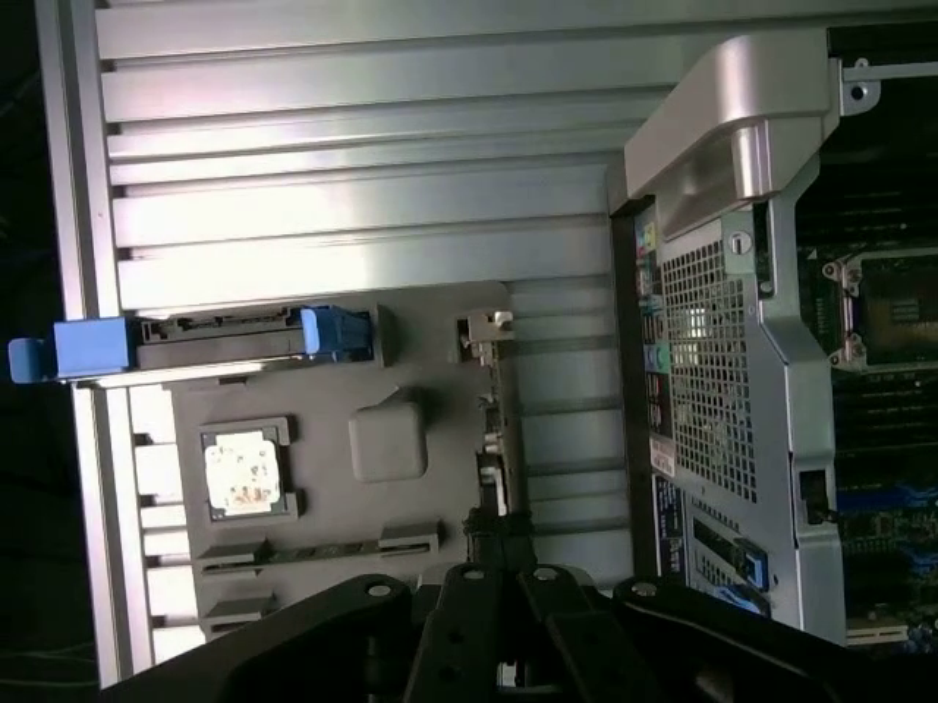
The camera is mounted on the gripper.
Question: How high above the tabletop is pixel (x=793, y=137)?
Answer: Roughly 16.3 centimeters

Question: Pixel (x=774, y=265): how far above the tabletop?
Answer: Roughly 15.0 centimeters

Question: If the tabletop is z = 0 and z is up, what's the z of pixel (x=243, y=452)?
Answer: Roughly 2.1 centimeters

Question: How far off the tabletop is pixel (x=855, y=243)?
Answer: Roughly 1.6 centimeters

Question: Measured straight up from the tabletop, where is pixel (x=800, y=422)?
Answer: Roughly 16.6 centimeters

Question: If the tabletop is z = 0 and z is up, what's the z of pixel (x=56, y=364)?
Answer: Roughly 15.2 centimeters

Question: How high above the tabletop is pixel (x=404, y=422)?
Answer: Roughly 14.5 centimeters

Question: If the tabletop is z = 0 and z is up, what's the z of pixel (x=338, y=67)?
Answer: Roughly 0.0 centimeters

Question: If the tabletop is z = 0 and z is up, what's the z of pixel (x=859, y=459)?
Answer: Roughly 1.5 centimeters

